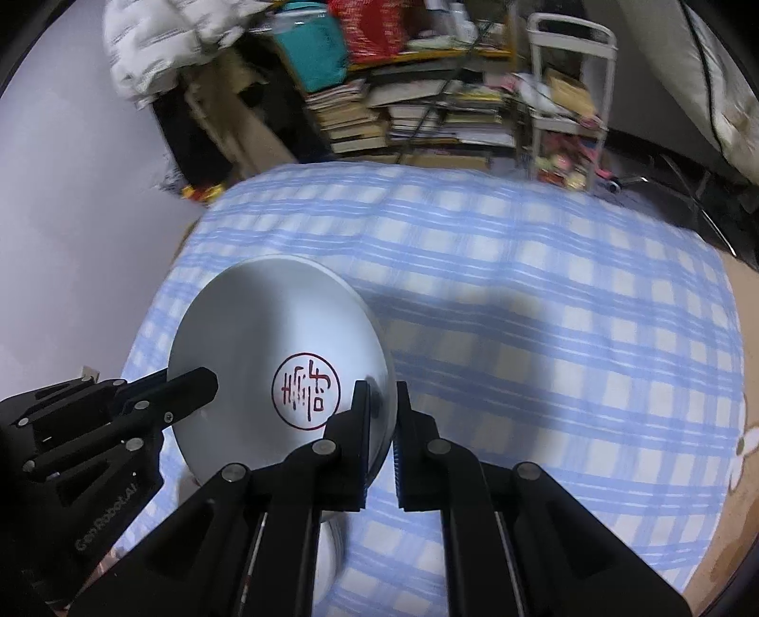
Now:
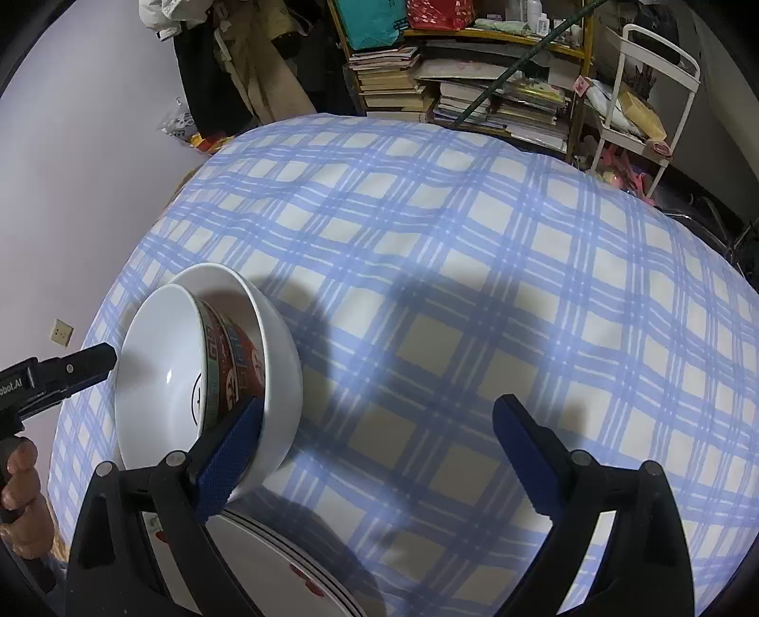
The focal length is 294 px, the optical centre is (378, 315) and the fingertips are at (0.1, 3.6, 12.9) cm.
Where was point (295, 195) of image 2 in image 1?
[270, 241]
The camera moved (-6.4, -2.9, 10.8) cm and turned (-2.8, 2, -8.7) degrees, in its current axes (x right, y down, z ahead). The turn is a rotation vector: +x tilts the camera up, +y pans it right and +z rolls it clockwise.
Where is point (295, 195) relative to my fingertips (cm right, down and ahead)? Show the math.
In image 1: (270, 241)
Lens distortion: too large to triangulate
Estimated depth ≈ 24.2 cm
Right of the camera ≈ -7.5 cm
Down from the camera ≈ -10.8 cm
Offset = (right, down, depth) - fingertips = (-7.5, -10.8, 24.2) - (0.1, 3.6, 12.9) = (-7.6, -14.4, 11.3) cm
Between the fingers? no
